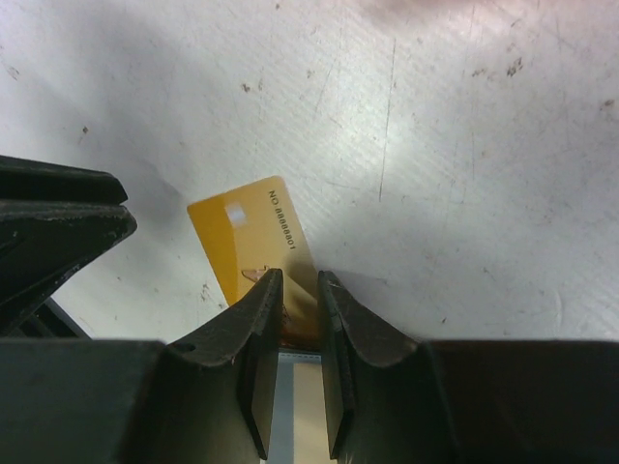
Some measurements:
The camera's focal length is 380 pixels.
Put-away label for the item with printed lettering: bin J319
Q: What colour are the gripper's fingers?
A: The gripper's fingers are black.
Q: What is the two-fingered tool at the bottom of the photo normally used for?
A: Gripping and picking things up
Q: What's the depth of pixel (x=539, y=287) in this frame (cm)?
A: 11.6 centimetres
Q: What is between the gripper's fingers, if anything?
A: A flat, gold item with printed lettering
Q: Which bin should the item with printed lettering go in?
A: It should go in bin J319.
